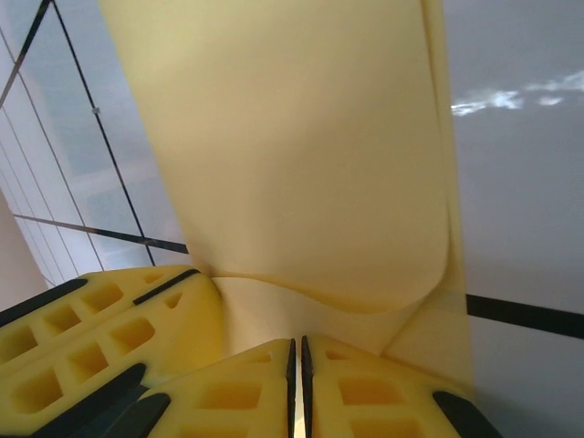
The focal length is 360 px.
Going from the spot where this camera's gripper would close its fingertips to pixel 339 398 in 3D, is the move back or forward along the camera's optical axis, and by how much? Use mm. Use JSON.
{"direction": "back", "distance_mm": 31}

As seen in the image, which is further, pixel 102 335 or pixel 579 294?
pixel 102 335

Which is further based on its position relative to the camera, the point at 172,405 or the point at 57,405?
the point at 57,405

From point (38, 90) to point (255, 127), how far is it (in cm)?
17.7

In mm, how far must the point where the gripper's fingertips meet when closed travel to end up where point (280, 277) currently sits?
21

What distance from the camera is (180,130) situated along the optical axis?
102mm

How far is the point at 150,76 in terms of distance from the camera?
0.104 meters

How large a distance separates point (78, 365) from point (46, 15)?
0.137 meters

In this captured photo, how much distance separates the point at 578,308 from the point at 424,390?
1.09 inches

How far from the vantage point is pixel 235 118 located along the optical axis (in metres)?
0.083

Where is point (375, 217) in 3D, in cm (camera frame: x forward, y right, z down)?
(6.6, 1.5, -0.1)

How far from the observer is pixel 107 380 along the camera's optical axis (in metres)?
0.088

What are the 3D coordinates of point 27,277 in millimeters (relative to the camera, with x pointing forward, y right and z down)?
(578, -428, 89)

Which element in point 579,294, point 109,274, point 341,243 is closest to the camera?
point 579,294

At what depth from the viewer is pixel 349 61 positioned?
5.8 centimetres

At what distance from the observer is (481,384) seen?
6.4 cm

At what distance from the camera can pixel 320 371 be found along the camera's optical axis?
0.231 feet

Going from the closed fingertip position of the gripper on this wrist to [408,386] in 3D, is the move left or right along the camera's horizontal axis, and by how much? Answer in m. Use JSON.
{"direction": "right", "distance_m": 0.019}

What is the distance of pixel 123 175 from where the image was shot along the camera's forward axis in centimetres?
14.8

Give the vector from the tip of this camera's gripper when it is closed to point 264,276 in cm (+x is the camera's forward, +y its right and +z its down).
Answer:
(0.6, -1.0, -2.0)

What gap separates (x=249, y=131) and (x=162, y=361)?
2.44 inches

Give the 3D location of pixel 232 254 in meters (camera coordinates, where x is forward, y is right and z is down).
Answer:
(0.107, -0.018, 0.009)

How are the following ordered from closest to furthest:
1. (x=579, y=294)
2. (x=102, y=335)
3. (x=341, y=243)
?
(x=579, y=294), (x=341, y=243), (x=102, y=335)

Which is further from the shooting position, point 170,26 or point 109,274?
point 109,274

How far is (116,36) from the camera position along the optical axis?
0.359 ft

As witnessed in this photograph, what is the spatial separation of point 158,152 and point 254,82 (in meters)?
0.057
